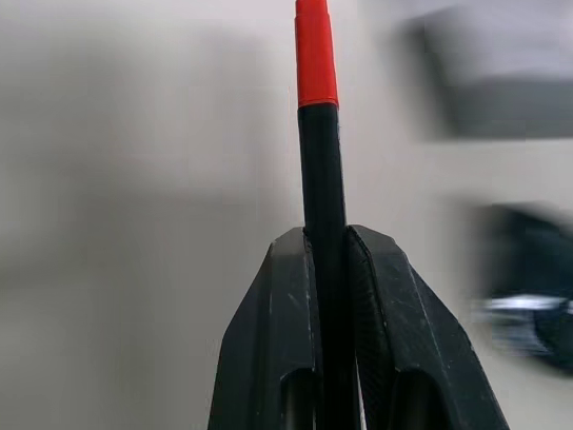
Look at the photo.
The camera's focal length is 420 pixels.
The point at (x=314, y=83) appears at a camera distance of 10.3 cm.
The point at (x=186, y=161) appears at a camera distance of 13.9 cm.
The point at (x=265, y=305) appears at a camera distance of 6.8 cm.
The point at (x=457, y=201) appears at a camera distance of 17.3 cm.
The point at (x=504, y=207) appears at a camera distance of 18.1 cm.
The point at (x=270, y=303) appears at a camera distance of 6.8 cm.
